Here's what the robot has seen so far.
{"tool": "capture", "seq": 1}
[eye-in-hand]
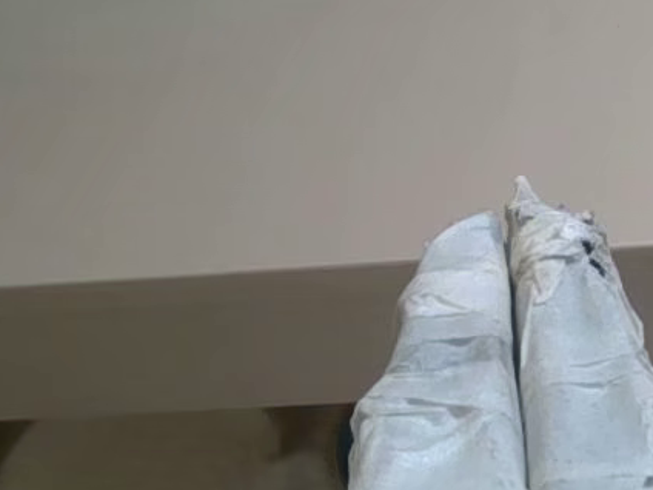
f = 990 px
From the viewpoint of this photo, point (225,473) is 77.1 cm away.
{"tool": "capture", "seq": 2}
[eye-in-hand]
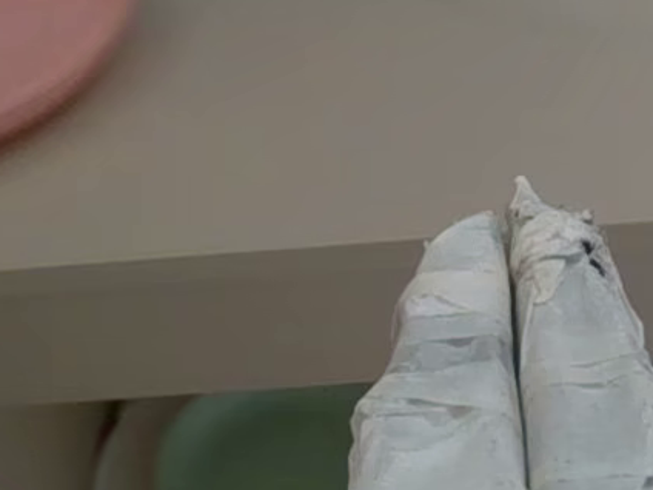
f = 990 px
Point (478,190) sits 36.5 cm from the camera.
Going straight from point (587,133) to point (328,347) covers 13.2 cm.
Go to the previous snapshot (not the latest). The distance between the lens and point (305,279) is 34.6 cm.
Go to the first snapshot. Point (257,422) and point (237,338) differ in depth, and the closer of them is point (237,338).
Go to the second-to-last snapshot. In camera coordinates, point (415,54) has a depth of 42.0 cm.
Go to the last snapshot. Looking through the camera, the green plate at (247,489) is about 76.4 cm away.
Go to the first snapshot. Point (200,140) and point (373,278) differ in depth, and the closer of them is point (373,278).
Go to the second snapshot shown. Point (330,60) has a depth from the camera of 43.5 cm.
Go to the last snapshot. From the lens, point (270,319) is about 38.5 cm away.
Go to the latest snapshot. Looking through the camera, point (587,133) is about 37.9 cm away.
